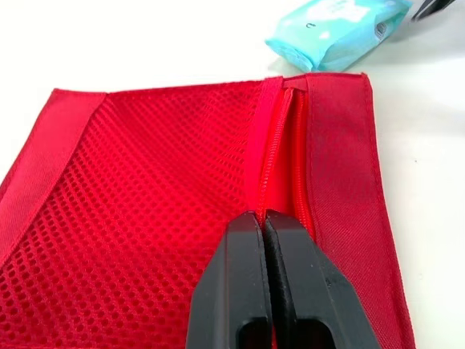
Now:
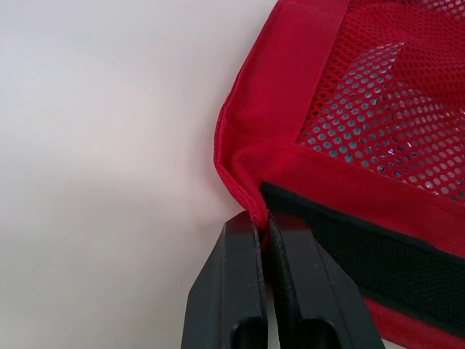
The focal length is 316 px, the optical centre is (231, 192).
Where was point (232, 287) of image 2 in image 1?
on the gripper
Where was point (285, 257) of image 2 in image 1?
on the gripper
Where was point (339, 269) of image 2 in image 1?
on the gripper
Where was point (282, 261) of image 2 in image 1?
on the gripper
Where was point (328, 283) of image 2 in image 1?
on the gripper
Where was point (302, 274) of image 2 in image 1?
on the gripper
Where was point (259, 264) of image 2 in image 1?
on the gripper
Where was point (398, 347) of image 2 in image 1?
out of view
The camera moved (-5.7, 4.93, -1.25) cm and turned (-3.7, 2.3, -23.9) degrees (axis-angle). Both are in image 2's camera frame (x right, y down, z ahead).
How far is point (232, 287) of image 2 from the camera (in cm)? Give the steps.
In image 1: it moves with the camera, so can't triangulate
Depth ≈ 6.2 cm
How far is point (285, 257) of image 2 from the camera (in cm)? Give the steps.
In image 1: it moves with the camera, so can't triangulate
Depth ≈ 7.0 cm
